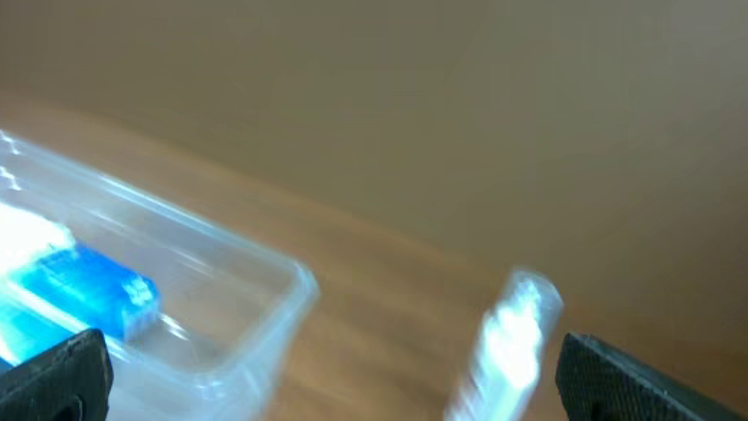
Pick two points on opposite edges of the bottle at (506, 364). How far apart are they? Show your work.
Real size ≈ 4.1 cm
Edges: (475, 351), (537, 377)
Size in pixels = √((537 - 475)² + (377 - 351)²) = 67 px
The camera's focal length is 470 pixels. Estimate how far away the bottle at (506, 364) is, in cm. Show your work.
Distance from the camera = focal length × real size / size in pixels = 470 × 4.1 / 67 = 28.8 cm
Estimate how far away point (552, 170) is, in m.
0.558
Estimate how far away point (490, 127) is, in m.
0.565
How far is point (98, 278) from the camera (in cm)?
35.5
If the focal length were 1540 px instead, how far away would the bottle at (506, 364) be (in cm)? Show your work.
Distance from the camera = focal length × real size / size in pixels = 1540 × 4.1 / 67 = 94.2 cm
